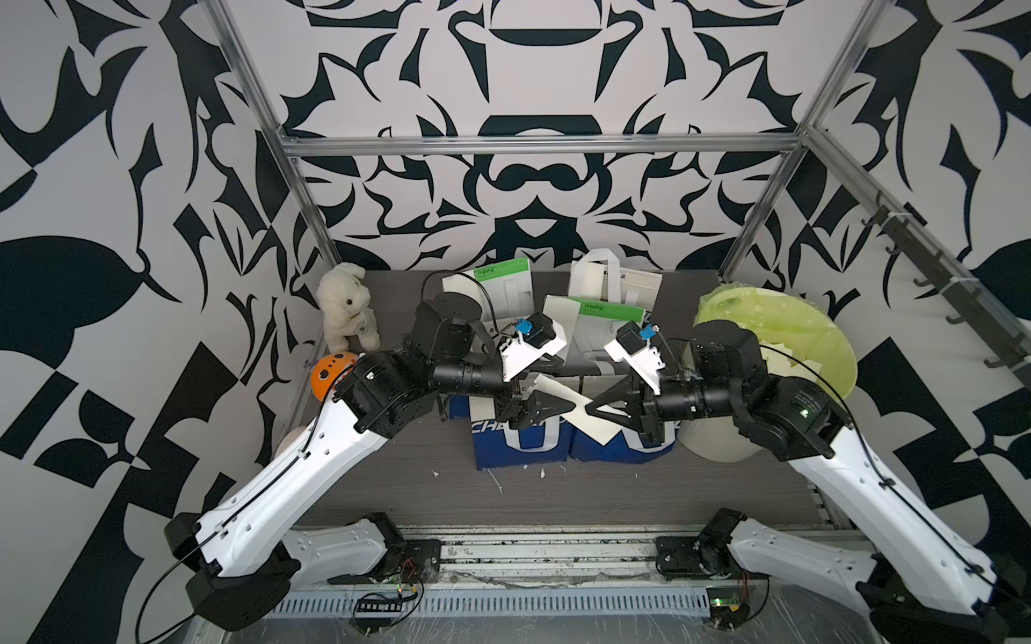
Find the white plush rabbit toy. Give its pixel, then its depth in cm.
(345, 298), 92.9 cm
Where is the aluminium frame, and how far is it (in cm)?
(791, 141), 95.9 cm
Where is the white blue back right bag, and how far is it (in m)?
(596, 274), 0.894 m
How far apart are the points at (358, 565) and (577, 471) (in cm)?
44.7
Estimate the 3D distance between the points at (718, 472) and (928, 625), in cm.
47.0
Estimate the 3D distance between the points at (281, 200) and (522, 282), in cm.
63.0
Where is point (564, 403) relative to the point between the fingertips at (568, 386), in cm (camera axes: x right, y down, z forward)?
-1.1, 1.4, -4.6
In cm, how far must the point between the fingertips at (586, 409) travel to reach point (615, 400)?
5.2
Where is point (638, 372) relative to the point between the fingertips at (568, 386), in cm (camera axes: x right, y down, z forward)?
8.2, -2.8, -5.2
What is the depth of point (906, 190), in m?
0.715
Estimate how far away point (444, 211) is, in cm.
112.9
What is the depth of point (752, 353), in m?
0.451
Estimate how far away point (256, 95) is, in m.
0.860
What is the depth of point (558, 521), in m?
0.800
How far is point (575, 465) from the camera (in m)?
0.868
